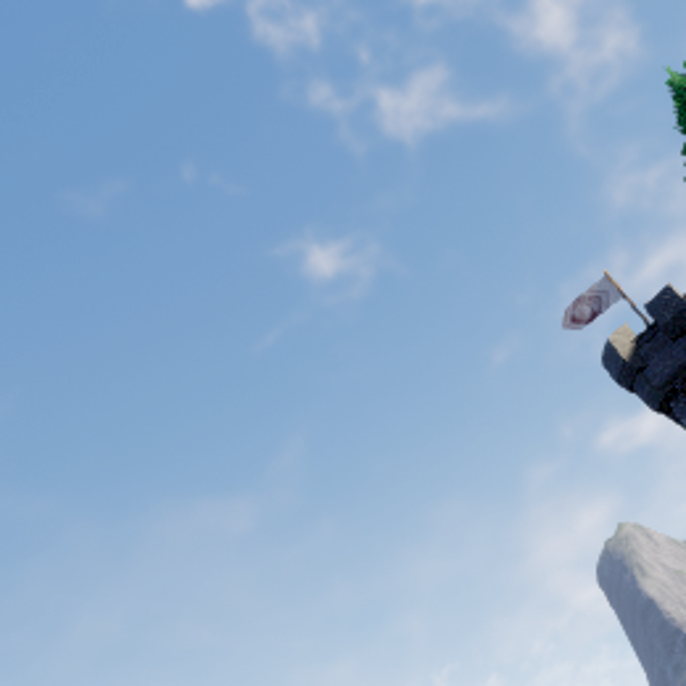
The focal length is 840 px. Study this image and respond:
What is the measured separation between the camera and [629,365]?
30.7 metres

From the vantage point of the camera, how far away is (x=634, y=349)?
31.1 metres

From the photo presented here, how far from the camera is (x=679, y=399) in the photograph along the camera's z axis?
29.9 m

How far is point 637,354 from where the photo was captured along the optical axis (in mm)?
30939

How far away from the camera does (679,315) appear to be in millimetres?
29836
